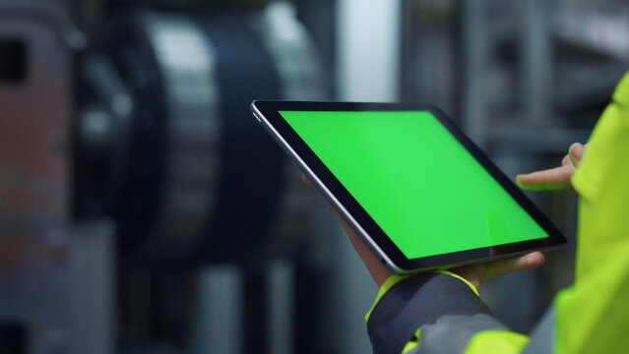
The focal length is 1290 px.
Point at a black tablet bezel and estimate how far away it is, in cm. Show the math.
Position in the image: (363, 218)
Endpoints: (251, 106), (561, 245)
Size in pixels = √((561 − 251)² + (245 − 106)²) = 340 px
True size ≈ 27.8 cm
Depth = focal length × true size / size in pixels = 1290 × 27.8 / 340 = 105.5 cm
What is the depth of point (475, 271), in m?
1.121
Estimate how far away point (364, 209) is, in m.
1.027
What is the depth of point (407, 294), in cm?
101.5
